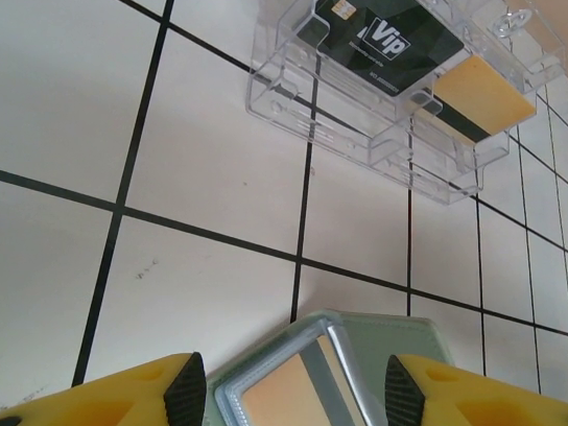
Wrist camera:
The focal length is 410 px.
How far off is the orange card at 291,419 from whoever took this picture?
7.7 inches
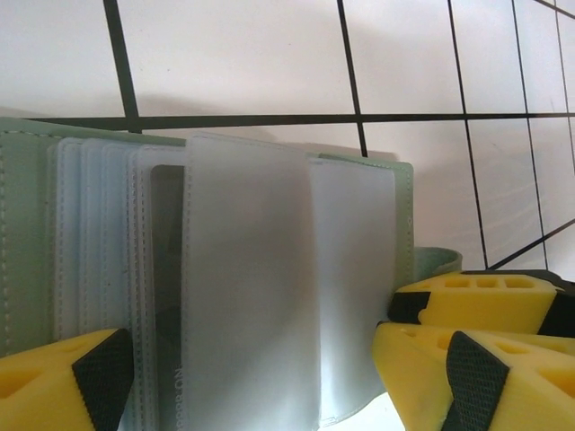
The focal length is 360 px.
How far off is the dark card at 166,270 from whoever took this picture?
4.0 inches
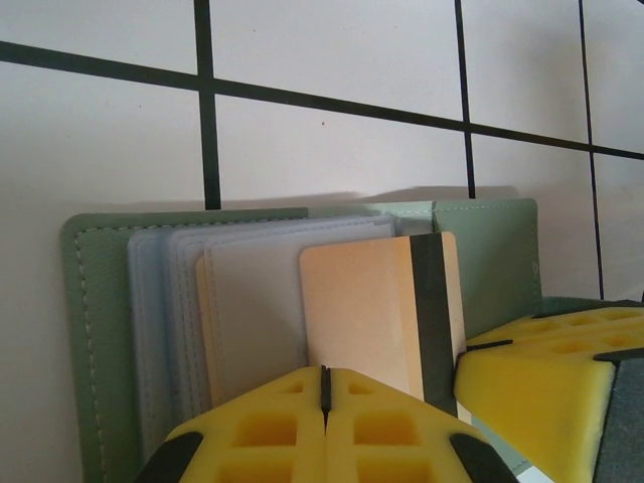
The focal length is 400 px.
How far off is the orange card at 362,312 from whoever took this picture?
4.0 inches
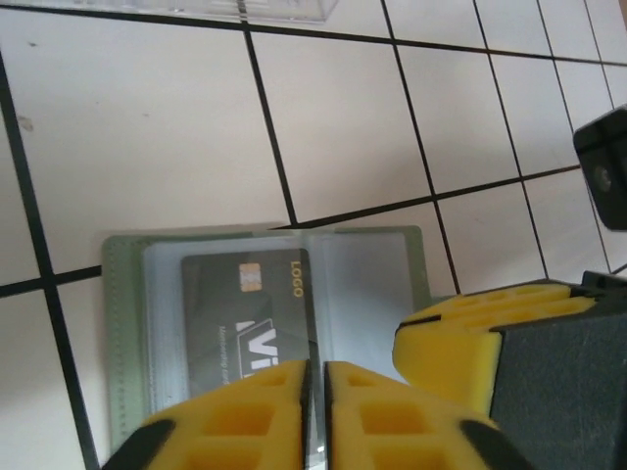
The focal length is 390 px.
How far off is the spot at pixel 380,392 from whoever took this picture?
2.9 inches
